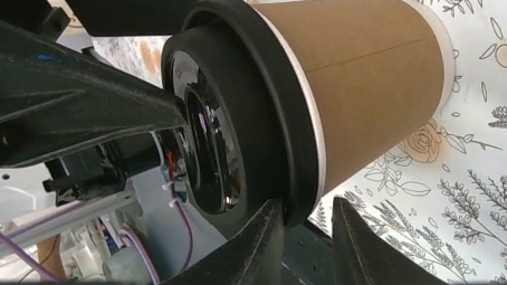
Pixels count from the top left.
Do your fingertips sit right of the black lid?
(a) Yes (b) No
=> (a) Yes
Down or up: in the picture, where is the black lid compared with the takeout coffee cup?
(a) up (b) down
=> (b) down
